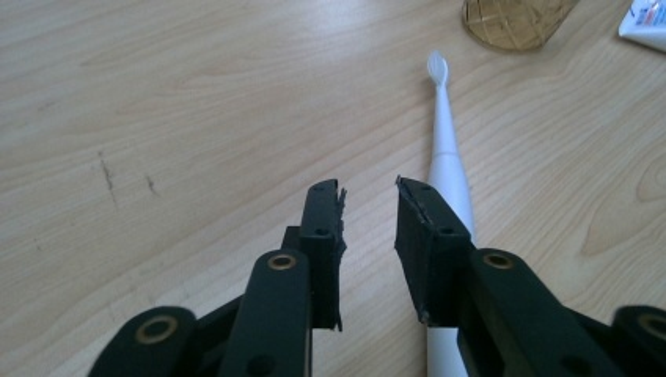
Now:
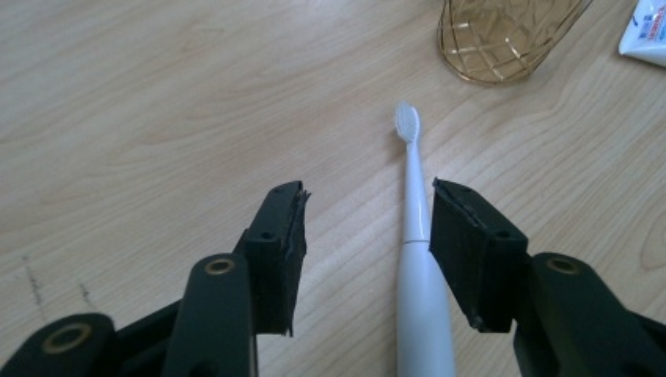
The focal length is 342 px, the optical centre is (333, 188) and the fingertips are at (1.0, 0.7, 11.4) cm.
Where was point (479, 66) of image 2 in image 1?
[499, 34]
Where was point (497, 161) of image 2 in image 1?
[512, 109]
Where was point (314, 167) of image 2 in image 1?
[355, 102]
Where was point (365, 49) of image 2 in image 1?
[400, 18]
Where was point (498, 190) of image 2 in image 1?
[513, 132]
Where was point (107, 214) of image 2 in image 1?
[173, 125]
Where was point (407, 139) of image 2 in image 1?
[437, 80]
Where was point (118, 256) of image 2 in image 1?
[181, 158]
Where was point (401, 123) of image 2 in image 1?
[433, 66]
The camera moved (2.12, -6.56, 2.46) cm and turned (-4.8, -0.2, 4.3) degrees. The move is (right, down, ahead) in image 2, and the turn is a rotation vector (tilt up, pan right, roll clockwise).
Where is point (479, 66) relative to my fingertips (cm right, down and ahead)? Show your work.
In image 1: (499, 34)
Lens distortion: small
Without the rotation = (499, 34) rotated by (4.8, 0.2, -4.3) degrees = (494, -15)
Disparity in y = -15 − 66 = -81 px
Pixels from centre = -15 − 188 = -203 px
Depth = (focal length × move down − pixels from centre × move ahead) / disparity = (342 × (-6.56) − (-203) × 2.46) / (-81) = (-2243.52 − (-499.38)) / (-81) = -1744.14 / (-81) = 21.5 cm
Right of the camera = (x − centre x) × depth / focal length = (479 − 333) × 21.5 / 342 = 9.2 cm
Down from the camera = (y − centre y) × depth / focal length = (66 − 188) × 21.5 / 342 = -7.7 cm
Offset = (right, down, depth) − fingertips = (9.2, -7.7, 21.5) − (1.0, 0.7, 11.4) = (8.2, -8.4, 10.1) cm
Would closing now pinch that exact spot? no
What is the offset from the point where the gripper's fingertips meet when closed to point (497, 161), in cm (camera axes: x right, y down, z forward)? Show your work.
In image 1: (512, 109)
Lens distortion: small
Without the rotation = (512, 109) rotated by (4.8, 0.2, -4.3) degrees = (510, 64)
Disparity in y = 64 − 161 = -97 px
Pixels from centre = 64 − 188 = -124 px
Depth = (focal length × move down − pixels from centre × move ahead) / disparity = (342 × (-6.56) − (-124) × 2.46) / (-97) = (-2243.52 − (-305.04)) / (-97) = -1938.48 / (-97) = 20.0 cm
Right of the camera = (x − centre x) × depth / focal length = (497 − 333) × 20.0 / 342 = 9.6 cm
Down from the camera = (y − centre y) × depth / focal length = (161 − 188) × 20.0 / 342 = -1.6 cm
Offset = (right, down, depth) − fingertips = (9.6, -1.6, 20.0) − (1.0, 0.7, 11.4) = (8.6, -2.3, 8.6) cm
Would closing now pinch that exact spot? no
